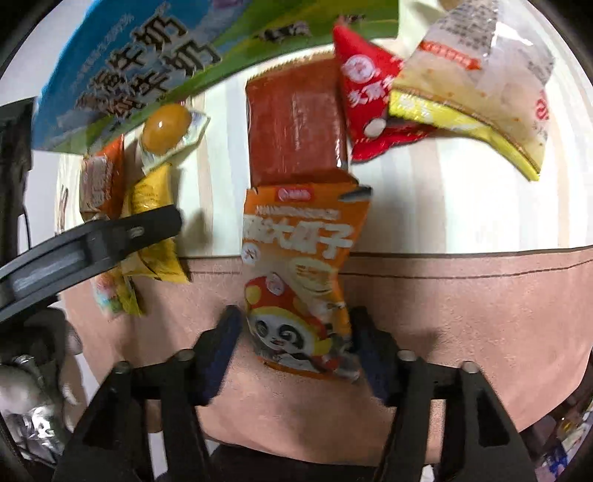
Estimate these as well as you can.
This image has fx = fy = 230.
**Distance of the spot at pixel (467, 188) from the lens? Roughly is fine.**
~4 inches.

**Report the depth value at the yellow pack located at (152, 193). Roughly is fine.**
~6 inches.

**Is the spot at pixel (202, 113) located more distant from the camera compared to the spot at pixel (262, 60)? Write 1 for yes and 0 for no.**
1

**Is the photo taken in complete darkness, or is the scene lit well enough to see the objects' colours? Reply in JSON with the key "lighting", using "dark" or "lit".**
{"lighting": "lit"}

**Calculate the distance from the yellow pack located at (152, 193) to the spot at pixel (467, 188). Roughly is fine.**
~9 inches.

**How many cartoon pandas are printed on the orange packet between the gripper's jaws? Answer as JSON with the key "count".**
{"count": 1}

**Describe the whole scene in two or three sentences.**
Several small, colourful packaged snacks lie on a surface that is pale and striped in one part and plain brownish pink in another. Two black gripper jaws reach in from the bottom of the photo, on either side of an orange packet with a cartoon panda on it. A larger blue and green package sits at the top left, and a black mechanical part extends in from the left.

